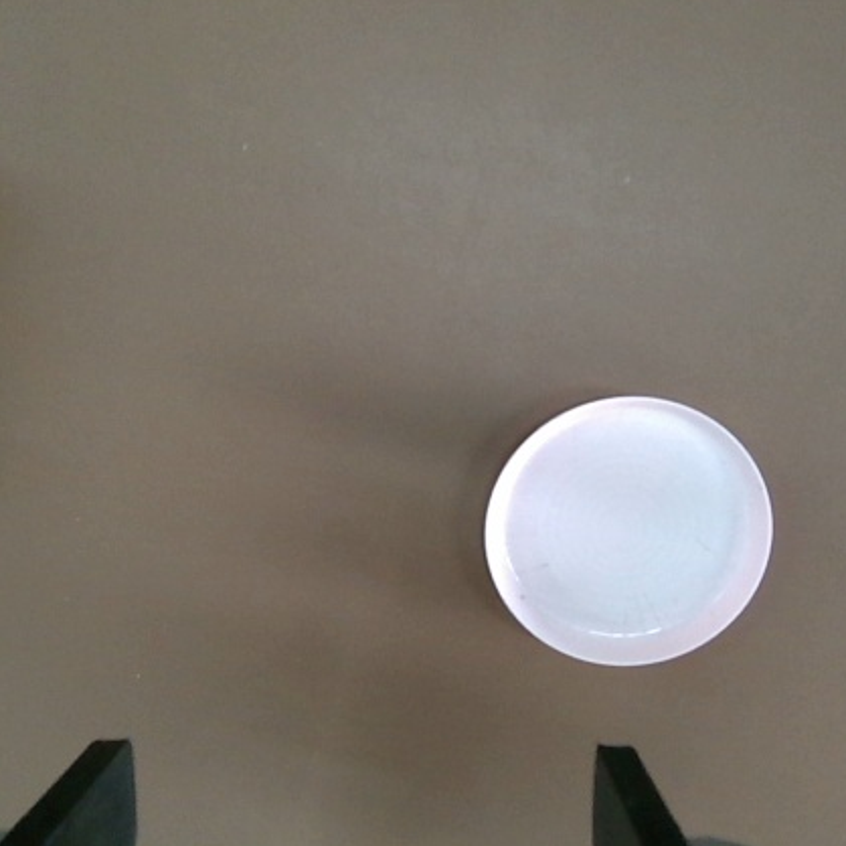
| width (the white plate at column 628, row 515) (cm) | 18.6 |
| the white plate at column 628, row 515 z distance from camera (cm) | 52.6 |
